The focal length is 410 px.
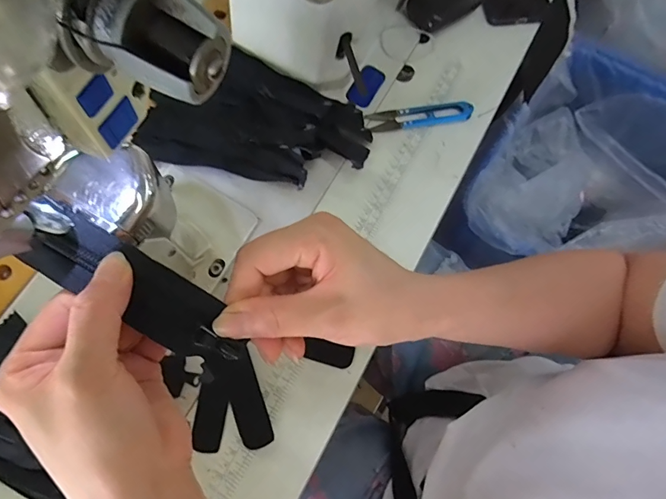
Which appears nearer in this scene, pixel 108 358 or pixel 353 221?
pixel 108 358

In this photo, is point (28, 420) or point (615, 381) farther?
point (615, 381)

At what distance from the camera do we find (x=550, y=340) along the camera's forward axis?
1.001 ft

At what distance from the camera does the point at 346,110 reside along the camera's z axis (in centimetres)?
43.9

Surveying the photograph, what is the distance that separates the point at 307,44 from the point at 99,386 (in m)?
0.339

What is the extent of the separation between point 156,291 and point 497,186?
1.643 feet

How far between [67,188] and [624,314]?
367 mm

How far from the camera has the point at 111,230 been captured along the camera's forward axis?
0.203 meters

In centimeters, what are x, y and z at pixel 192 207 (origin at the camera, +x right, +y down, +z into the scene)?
(-12.9, -3.8, 37.5)

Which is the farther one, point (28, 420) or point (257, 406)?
point (257, 406)

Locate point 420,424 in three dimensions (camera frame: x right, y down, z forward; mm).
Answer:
(100, 201, 476)

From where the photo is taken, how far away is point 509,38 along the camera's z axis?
1.566 feet

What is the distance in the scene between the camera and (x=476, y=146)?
0.440 m

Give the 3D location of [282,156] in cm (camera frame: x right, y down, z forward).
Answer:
(-4.8, -8.9, 39.1)

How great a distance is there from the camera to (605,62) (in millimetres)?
712

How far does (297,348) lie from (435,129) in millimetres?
315

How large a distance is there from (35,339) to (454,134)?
405 mm

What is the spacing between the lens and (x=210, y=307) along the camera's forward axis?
0.204 metres

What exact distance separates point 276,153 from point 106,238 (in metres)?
0.217

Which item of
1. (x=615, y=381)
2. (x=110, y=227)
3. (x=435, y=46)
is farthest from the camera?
(x=435, y=46)

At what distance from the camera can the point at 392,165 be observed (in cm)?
43.0

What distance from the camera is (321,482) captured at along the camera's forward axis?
49.5 cm

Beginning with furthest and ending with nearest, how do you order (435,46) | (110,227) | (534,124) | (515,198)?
(534,124), (515,198), (435,46), (110,227)
